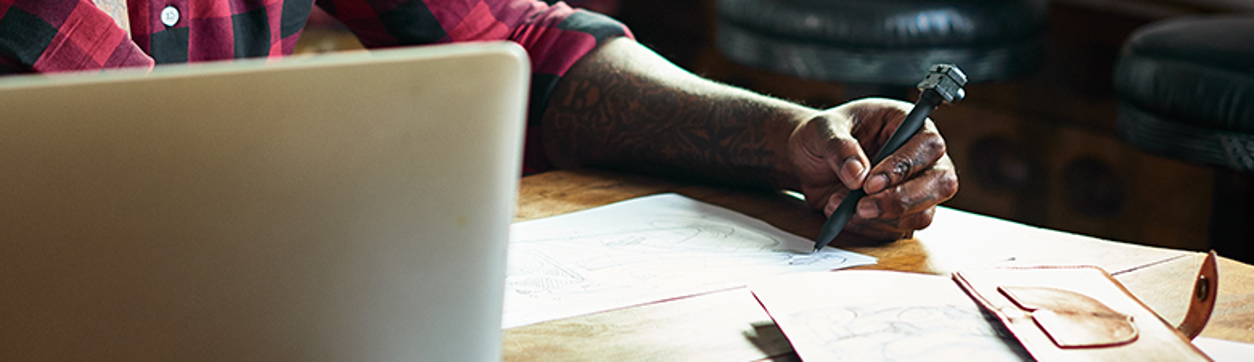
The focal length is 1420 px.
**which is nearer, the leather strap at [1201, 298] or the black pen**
leather strap

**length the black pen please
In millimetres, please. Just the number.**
146

